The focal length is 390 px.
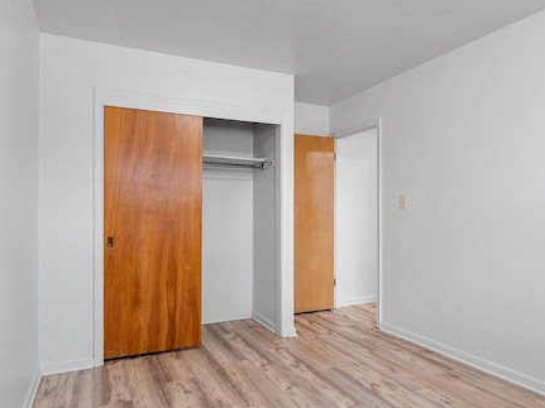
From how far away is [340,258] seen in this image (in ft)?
15.2

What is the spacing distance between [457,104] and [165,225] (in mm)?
2496

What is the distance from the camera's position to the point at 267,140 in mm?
3879

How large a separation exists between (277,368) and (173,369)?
752mm

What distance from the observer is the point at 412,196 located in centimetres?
347

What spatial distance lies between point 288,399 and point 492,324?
1567 millimetres

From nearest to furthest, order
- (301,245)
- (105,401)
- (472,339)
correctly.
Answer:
(105,401) < (472,339) < (301,245)

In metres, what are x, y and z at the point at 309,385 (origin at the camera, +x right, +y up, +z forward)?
(0.24, -1.20, 2.48)

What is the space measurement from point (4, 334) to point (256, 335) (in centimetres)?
225

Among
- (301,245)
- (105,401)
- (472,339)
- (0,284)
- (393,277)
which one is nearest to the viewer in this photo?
(0,284)

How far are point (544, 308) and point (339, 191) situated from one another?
101 inches

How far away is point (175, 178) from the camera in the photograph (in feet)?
10.3

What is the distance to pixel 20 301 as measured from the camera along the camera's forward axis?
204 centimetres

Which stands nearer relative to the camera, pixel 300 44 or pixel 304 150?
pixel 300 44

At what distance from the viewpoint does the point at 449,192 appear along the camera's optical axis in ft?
10.2

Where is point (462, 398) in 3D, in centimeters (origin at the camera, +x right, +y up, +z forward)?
(116, -120, 231)

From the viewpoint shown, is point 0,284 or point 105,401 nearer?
point 0,284

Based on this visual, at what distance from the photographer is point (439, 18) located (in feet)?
8.66

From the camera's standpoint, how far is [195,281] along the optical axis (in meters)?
3.19

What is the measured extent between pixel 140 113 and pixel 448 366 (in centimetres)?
303

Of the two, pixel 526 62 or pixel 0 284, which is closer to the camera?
pixel 0 284

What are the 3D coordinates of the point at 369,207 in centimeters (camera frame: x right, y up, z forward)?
(124, -6, 493)

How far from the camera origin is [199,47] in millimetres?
3059
